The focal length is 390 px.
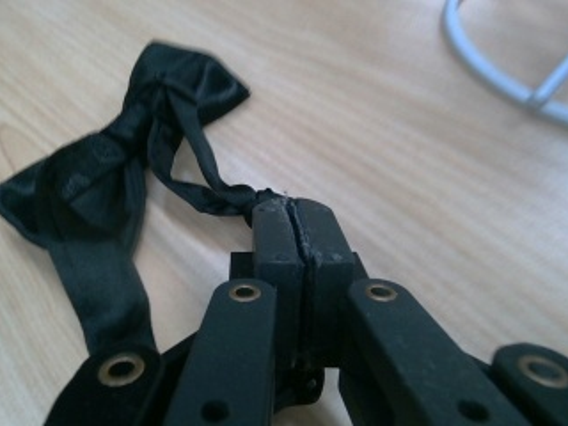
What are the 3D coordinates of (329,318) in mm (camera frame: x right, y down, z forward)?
(9, 21, 78)

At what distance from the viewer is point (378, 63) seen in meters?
0.165

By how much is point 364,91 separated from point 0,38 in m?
0.180

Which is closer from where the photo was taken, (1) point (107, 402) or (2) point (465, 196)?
(1) point (107, 402)

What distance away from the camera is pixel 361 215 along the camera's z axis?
4.90 inches

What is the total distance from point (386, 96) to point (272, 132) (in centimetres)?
4.8

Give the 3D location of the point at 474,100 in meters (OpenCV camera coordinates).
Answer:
(0.073, -0.043, 0.153)

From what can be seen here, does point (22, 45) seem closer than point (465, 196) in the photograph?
No

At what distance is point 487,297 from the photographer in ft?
0.362

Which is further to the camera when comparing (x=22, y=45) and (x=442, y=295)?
(x=22, y=45)

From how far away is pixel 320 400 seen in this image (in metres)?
0.084

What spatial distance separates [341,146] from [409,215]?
3.5 cm

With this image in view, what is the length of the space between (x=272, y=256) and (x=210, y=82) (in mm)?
98

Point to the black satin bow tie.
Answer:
(109, 167)

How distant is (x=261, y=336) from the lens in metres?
0.059

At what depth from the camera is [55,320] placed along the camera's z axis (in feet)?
0.354

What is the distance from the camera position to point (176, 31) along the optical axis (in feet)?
0.591

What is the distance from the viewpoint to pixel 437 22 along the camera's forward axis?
0.180m
